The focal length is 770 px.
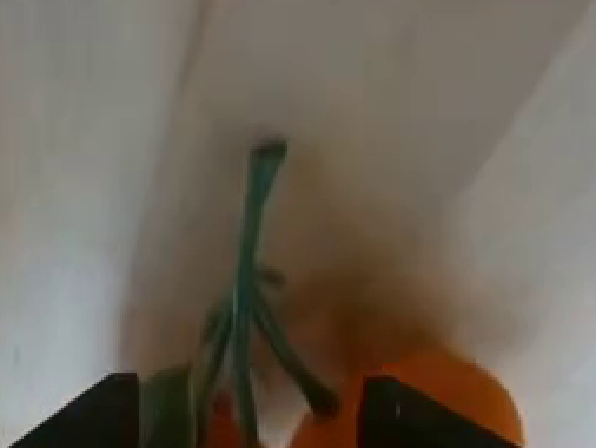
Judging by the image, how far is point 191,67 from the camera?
11.2 centimetres

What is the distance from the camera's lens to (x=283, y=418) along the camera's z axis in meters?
0.155

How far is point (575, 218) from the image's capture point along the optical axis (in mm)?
132

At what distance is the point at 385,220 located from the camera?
13.2cm

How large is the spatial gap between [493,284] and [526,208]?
0.017m

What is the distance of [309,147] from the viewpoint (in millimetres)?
122

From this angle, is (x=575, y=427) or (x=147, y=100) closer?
(x=147, y=100)

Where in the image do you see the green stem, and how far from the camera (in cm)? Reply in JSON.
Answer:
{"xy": [243, 291], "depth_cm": 13.9}

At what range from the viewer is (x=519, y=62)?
113 mm

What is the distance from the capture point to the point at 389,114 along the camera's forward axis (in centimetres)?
11.8

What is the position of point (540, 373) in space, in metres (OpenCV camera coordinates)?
(0.047, 0.030, 0.159)

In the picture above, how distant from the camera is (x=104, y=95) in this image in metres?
0.115

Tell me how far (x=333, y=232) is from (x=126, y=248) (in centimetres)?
3.7

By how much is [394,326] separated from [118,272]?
54mm

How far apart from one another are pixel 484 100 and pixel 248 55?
0.035 meters

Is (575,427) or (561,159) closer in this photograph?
(561,159)

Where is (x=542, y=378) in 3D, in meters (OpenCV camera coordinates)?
(0.048, 0.031, 0.160)
